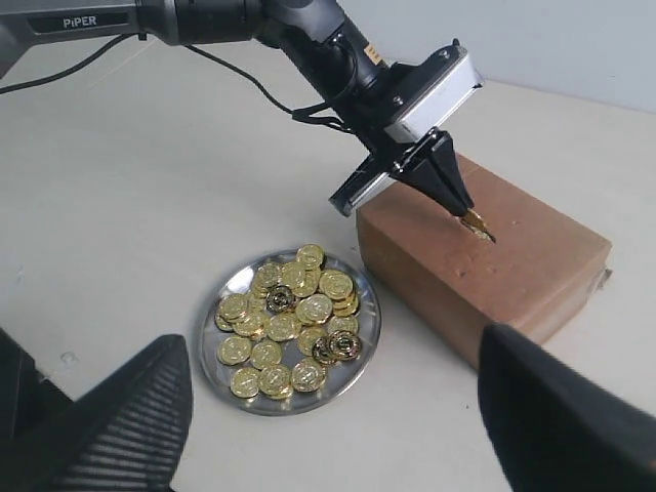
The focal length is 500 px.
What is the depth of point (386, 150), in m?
0.422
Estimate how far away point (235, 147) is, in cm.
79.2
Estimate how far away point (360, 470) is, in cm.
45.9
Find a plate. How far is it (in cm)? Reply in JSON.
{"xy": [342, 374], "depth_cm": 51.7}
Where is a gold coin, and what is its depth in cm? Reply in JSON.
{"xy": [244, 386], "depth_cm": 52.2}
